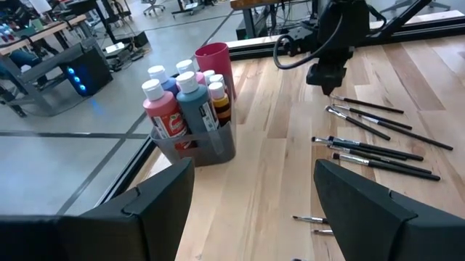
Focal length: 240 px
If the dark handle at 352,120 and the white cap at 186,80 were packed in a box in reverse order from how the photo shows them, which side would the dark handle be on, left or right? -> left
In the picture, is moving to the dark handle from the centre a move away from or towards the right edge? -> towards
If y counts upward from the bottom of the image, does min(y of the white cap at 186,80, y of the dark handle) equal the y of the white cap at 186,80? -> no
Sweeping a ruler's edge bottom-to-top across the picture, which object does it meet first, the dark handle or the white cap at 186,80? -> the dark handle
